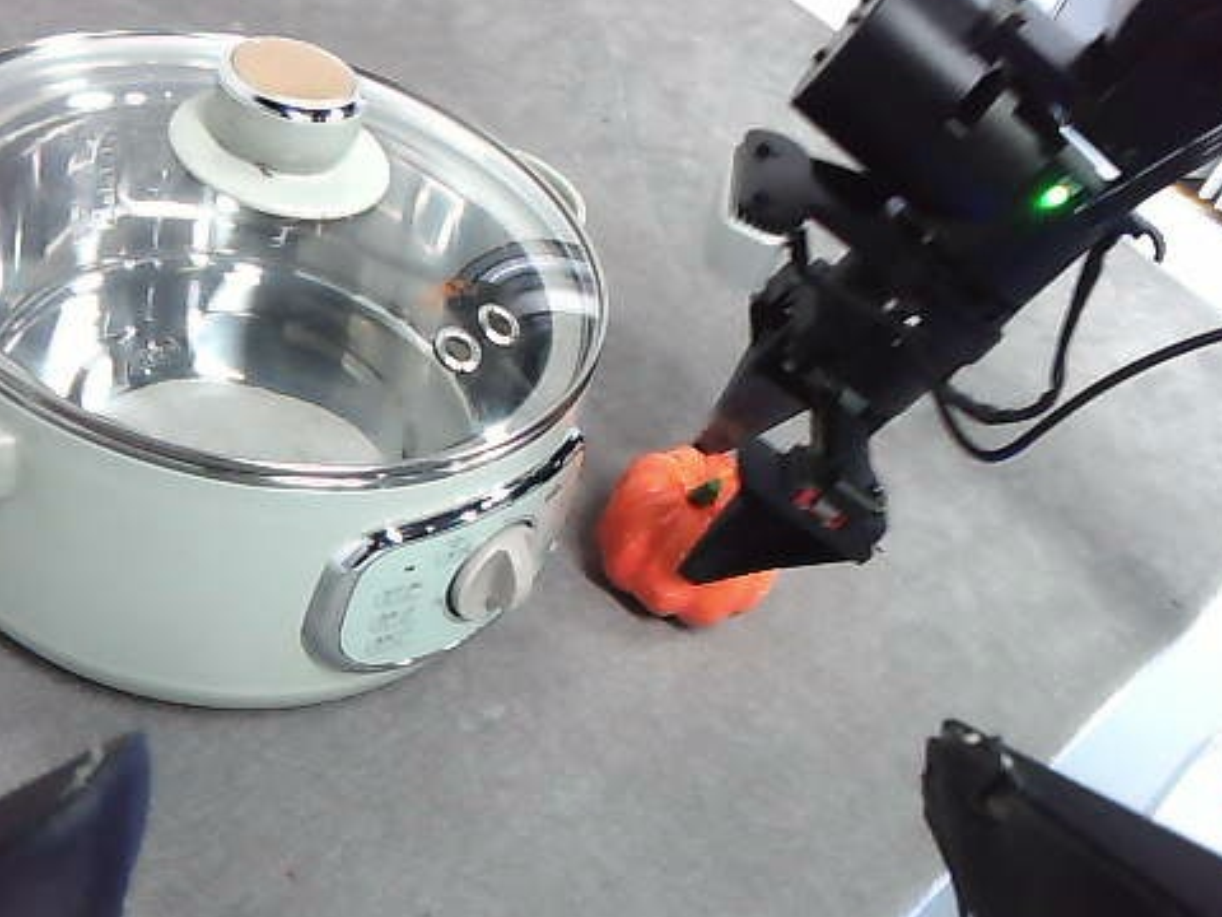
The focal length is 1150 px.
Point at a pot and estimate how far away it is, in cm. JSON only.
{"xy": [232, 332], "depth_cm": 49.5}
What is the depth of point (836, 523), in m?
0.43
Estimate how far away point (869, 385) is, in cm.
41.7
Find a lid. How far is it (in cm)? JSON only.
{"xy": [301, 314], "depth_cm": 48.1}
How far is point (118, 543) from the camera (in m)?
0.34
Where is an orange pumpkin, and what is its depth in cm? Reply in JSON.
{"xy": [668, 497], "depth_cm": 49.0}
